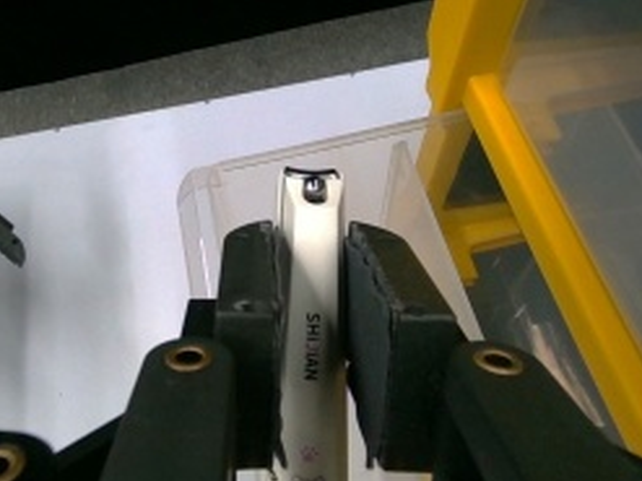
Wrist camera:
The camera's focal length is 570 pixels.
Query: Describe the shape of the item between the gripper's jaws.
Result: It is long, narrow and straight-sided, with a slightly curved edge at its far end.
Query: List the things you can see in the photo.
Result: There is a black gripper, a pale nail clipper, a clear plastic container, a yellow frame with clear panels, a white surface and part of a dark object at the left edge.
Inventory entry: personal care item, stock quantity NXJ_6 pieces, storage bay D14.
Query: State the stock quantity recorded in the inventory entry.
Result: The recorded stock quantity is NXJ_6 pieces.
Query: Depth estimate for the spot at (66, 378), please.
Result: 34.8 centimeters
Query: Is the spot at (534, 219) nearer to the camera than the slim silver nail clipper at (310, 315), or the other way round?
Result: The slim silver nail clipper at (310, 315)
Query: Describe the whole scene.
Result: A black gripper holds a pale nail clipper upright in the view, above a clear plastic container on a white surface. A yellow frame with clear panels stands on the right, and a grey strip and a dark area lie beyond the white surface.
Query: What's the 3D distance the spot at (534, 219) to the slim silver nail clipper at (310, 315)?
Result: 10.6 centimeters
